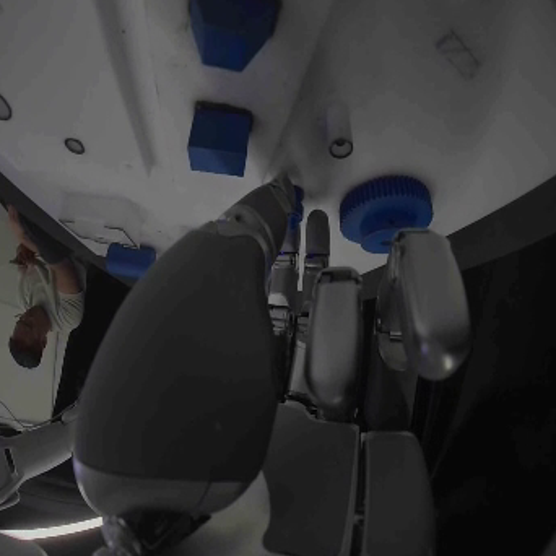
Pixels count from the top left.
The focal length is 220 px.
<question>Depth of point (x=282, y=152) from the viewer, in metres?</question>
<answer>Point (x=282, y=152) sits about 0.102 metres away.</answer>
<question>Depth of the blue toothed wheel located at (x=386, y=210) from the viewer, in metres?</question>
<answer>The blue toothed wheel located at (x=386, y=210) sits about 0.115 metres away.</answer>
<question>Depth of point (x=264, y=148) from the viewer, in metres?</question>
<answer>Point (x=264, y=148) sits about 0.092 metres away.</answer>
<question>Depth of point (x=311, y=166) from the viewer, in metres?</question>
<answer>Point (x=311, y=166) sits about 0.110 metres away.</answer>
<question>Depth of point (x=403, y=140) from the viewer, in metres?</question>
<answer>Point (x=403, y=140) sits about 0.086 metres away.</answer>
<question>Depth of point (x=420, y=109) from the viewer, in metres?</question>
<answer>Point (x=420, y=109) sits about 0.070 metres away.</answer>
